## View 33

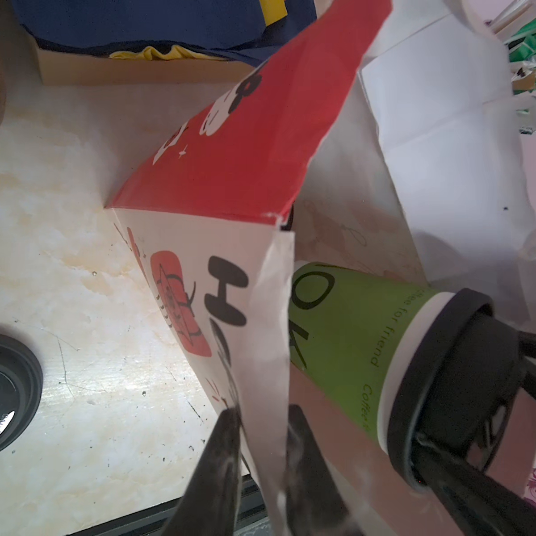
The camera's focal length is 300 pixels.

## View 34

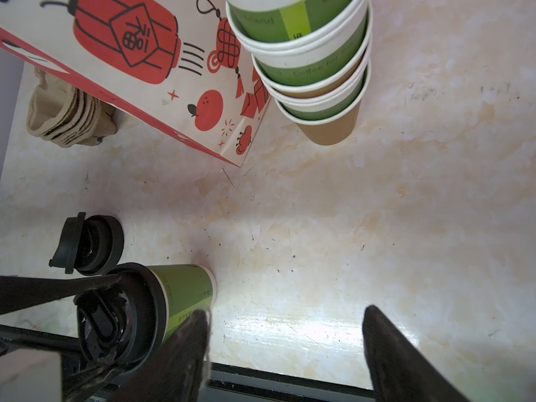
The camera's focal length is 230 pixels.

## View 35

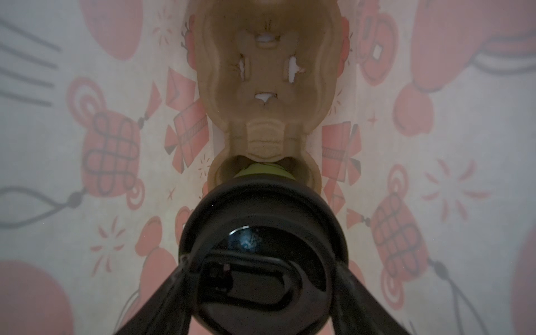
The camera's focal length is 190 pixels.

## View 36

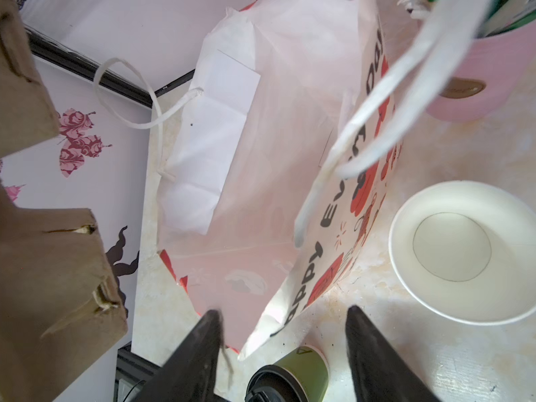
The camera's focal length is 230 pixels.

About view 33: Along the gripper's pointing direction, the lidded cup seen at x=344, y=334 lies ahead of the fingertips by 5.4 centimeters.
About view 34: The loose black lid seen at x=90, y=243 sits 34.6 centimeters from the camera.
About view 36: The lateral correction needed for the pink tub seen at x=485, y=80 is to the right.
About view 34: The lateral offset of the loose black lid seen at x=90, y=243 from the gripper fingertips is 29.3 centimeters left.
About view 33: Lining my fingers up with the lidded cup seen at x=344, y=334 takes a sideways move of 4.4 centimeters right.
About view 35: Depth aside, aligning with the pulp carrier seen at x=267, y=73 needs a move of 0.7 centimeters right and 7.8 centimeters up.
